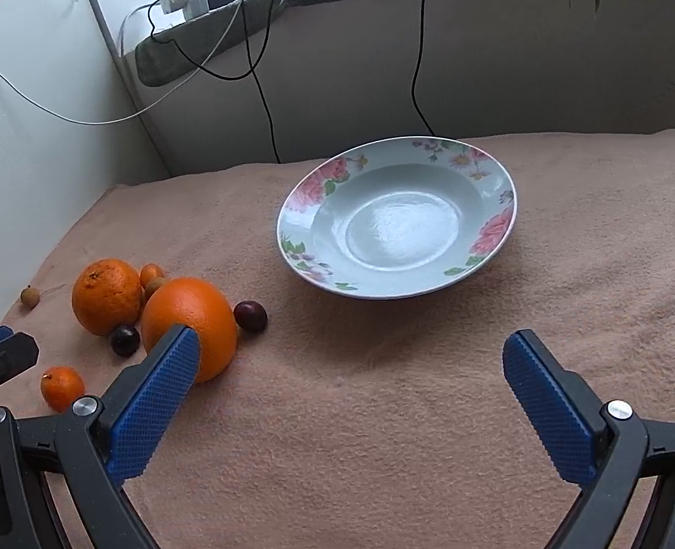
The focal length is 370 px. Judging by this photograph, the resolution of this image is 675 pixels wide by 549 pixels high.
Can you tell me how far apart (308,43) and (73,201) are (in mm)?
428

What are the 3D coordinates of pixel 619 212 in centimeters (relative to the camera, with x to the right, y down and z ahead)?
(22.7, -4.2, 22.7)

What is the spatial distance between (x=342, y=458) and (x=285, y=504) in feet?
0.133

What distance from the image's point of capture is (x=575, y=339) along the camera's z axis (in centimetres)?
18.0

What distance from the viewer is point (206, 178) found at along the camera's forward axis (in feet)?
1.435

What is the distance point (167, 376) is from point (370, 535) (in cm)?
12.8

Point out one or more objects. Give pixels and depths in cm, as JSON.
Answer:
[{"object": "peach towel", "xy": [406, 445], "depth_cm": 17.3}, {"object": "plate", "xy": [498, 216], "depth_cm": 23.1}]

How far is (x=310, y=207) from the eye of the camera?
29.9 cm

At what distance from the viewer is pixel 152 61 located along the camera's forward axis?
47.3 cm

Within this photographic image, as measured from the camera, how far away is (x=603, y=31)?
1.012ft

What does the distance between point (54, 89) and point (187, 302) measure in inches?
18.86

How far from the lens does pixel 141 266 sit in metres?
0.347

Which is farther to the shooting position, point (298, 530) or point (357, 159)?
point (357, 159)

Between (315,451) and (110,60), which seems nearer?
(315,451)

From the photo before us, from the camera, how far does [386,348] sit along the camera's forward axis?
0.219m

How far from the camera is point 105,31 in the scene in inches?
17.33

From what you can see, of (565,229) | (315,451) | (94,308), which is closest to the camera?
(315,451)

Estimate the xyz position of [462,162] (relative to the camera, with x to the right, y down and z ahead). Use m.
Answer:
(0.105, -0.091, 0.283)
